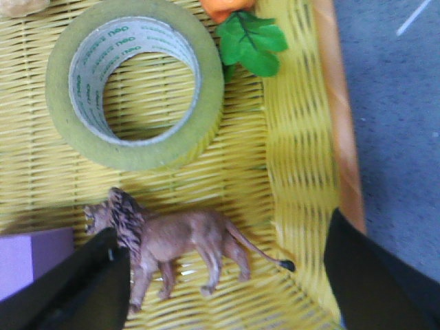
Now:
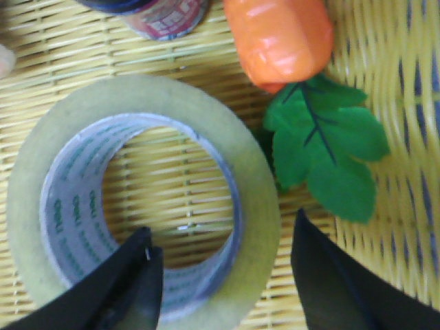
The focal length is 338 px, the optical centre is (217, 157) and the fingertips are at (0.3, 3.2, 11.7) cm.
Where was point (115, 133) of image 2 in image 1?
[118, 43]
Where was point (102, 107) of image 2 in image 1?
[114, 12]
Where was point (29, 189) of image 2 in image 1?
[62, 62]
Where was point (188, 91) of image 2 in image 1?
[168, 3]
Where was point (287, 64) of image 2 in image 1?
out of view
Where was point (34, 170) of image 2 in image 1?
[67, 50]
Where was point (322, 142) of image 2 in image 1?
[249, 41]
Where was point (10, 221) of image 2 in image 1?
[48, 82]
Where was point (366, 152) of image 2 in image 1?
[275, 47]
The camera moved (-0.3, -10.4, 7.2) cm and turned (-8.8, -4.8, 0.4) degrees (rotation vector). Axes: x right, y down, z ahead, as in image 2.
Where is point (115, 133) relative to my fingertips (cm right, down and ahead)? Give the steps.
In image 1: (118, 43)
Lens distortion: small
Corrected for the turn = (118, 43) rotated by (8.8, 4.8, -0.4) degrees = (142, -15)
Shift in y = -15 - 133 = -148 px
Pixels from centre = -15 - 157 = -172 px
Depth = (focal length * move down - pixels from centre * move ahead) / shift = (338 * (-10.4) - (-172) * 7.2) / (-148) = (-3515.2 - (-1238.4)) / (-148) = -2276.8 / (-148) = 15.4 cm
Right of the camera = (x - centre x) * depth / focal length = (115 - 217) * 15.4 / 338 = -4.6 cm
Down from the camera = (y - centre y) * depth / focal length = (133 - 157) * 15.4 / 338 = -1.1 cm
Offset = (right, down, depth) - fingertips = (-4.6, -1.1, 15.4) - (0.3, 3.2, 11.7) = (-4.9, -4.3, 3.7) cm
Between the fingers? no
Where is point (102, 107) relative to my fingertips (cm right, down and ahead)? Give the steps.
In image 1: (114, 12)
Lens distortion: small
Corrected for the turn = (114, 12) rotated by (8.8, 4.8, -0.4) degrees = (136, -49)
Shift in y = -49 - 107 = -156 px
Pixels from centre = -49 - 157 = -206 px
Depth = (focal length * move down - pixels from centre * move ahead) / shift = (338 * (-10.4) - (-206) * 7.2) / (-156) = (-3515.2 - (-1483.2)) / (-156) = -2032 / (-156) = 13.0 cm
Right of the camera = (x - centre x) * depth / focal length = (102 - 217) * 13.0 / 338 = -4.4 cm
Down from the camera = (y - centre y) * depth / focal length = (107 - 157) * 13.0 / 338 = -1.9 cm
Offset = (right, down, depth) - fingertips = (-4.4, -1.9, 13.0) - (0.3, 3.2, 11.7) = (-4.7, -5.1, 1.3) cm
Between the fingers? no
